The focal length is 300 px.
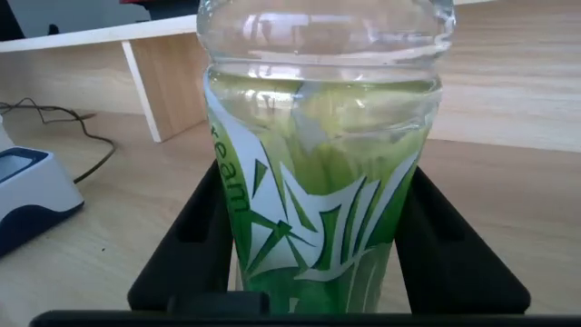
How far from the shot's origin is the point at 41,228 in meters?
0.29

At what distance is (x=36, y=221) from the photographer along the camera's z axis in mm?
281

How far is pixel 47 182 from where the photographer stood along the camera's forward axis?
0.931 ft

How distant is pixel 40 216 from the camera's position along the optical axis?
0.28 m

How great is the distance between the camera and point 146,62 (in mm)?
415

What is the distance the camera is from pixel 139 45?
1.328ft

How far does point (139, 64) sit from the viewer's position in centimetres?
40.8
